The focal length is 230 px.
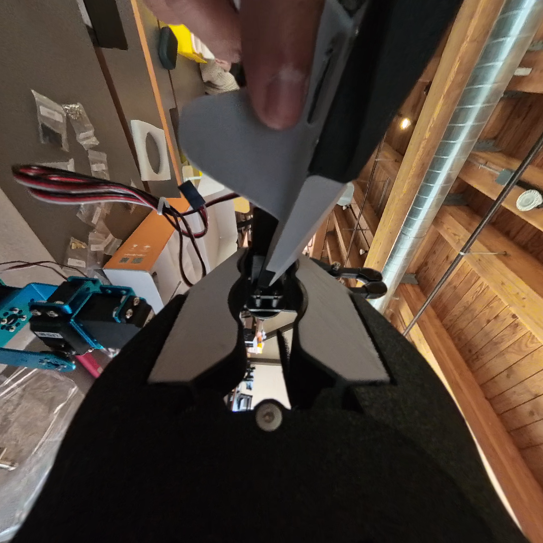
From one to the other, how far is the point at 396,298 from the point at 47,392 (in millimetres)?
3761

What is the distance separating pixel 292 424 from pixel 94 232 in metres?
0.47

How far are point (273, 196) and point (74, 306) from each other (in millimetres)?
158

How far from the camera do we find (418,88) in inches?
133.11

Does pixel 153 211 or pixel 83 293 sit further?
pixel 153 211

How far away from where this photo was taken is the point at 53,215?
0.32m

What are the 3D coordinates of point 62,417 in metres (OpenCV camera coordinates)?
(-0.321, 0.224, 0.349)

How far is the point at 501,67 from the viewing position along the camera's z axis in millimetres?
1586

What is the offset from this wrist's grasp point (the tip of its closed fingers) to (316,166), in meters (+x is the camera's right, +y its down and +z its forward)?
(0.015, -0.018, -0.081)

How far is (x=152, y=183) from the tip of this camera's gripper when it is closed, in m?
0.55

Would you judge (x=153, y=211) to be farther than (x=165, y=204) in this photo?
Yes

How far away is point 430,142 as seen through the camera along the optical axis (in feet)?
7.51

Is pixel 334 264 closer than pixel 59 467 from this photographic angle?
No

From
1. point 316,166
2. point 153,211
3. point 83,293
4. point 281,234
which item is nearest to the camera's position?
point 316,166

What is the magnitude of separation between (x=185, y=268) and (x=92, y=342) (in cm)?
47.4

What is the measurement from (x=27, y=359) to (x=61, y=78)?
1.311 feet

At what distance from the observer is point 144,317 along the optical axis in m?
0.16

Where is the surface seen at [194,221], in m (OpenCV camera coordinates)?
(-0.222, -0.144, 0.656)

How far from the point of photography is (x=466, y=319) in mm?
2485

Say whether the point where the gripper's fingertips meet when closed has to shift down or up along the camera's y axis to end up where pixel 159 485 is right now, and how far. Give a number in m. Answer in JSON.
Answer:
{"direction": "down", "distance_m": 0.055}

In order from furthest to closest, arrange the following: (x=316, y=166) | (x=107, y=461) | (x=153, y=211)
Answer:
(x=153, y=211) > (x=316, y=166) > (x=107, y=461)

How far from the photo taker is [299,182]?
0.08m

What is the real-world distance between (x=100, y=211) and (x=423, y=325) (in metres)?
3.36

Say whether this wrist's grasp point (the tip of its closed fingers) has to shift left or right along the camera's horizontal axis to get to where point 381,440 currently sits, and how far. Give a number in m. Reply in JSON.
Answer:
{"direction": "right", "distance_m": 0.024}

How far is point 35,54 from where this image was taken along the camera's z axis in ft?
0.95

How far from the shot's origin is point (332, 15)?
6.1 cm

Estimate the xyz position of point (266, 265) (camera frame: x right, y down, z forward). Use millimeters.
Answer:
(-3, -3, 109)
